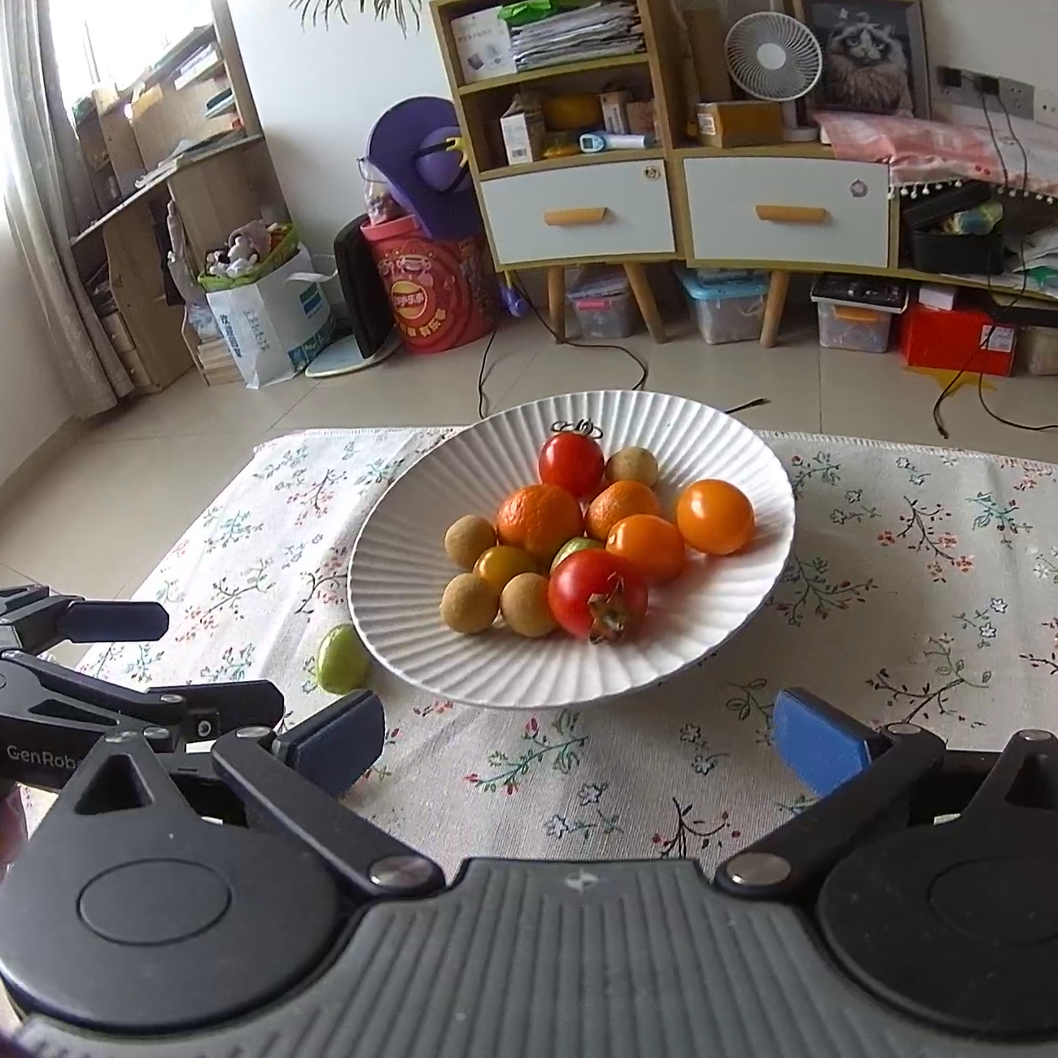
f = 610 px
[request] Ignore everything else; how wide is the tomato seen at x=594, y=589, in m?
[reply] Approx. 0.038 metres.
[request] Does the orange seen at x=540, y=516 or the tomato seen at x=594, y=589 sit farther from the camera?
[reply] The orange.
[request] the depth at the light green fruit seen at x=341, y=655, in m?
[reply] Approx. 0.268 metres.
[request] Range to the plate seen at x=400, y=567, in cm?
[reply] Approx. 28.8 centimetres.
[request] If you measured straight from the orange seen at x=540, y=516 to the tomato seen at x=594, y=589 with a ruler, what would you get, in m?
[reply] Approx. 0.065 metres.
